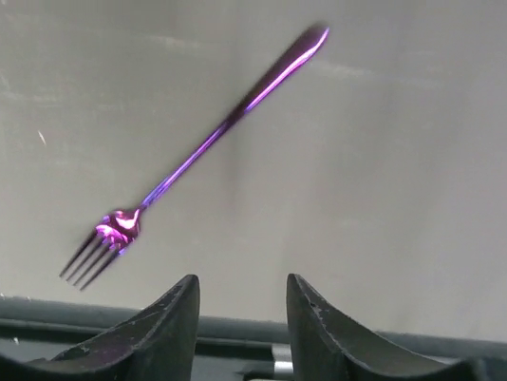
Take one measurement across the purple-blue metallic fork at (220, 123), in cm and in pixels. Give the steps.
Physical size ≈ 23.1 cm
Opposite edges: (68, 281), (316, 24)
Size in the image = √((316 - 68)² + (281 - 24)²) = 357 px
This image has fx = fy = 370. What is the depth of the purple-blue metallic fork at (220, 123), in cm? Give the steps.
Distance = focal length · physical size / size in the image = 370 · 23.1 / 357 = 23.9 cm
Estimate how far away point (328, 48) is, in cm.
19.9
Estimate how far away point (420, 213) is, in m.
0.244
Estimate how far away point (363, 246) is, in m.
0.255
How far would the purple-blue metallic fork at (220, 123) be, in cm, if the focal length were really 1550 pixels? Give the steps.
Distance = focal length · physical size / size in the image = 1550 · 23.1 / 357 = 100.3 cm
